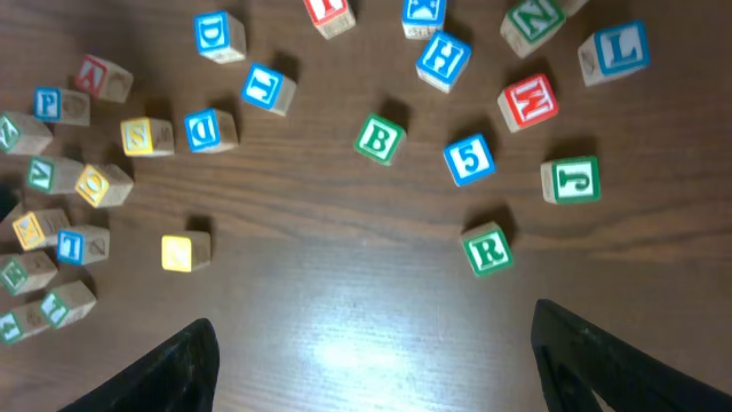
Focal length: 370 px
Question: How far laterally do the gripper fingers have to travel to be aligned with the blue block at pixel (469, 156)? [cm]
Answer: right 7.8 cm

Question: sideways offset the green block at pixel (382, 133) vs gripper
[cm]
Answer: right 1.4 cm

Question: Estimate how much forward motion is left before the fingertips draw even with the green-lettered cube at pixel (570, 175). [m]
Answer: approximately 0.176 m

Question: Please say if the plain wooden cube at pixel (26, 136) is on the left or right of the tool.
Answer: left

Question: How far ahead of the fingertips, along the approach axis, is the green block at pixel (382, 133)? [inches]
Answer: approximately 8.3 in

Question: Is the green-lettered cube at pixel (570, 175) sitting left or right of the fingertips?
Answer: right

